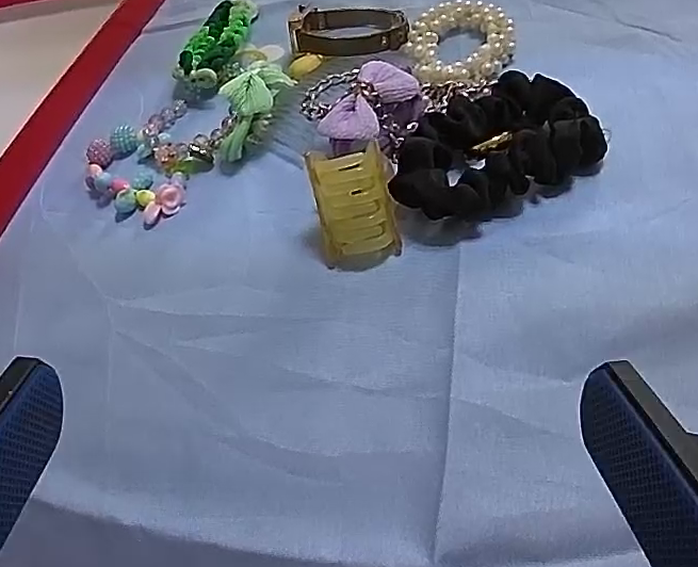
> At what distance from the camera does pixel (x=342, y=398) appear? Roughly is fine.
21 cm.
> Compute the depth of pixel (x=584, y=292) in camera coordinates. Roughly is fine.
21 cm.
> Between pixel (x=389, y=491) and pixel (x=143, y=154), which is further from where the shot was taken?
Pixel (x=143, y=154).
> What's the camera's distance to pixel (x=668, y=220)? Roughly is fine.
22 cm.
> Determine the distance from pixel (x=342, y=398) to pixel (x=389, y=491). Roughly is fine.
4 cm.
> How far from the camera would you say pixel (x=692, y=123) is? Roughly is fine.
24 cm.
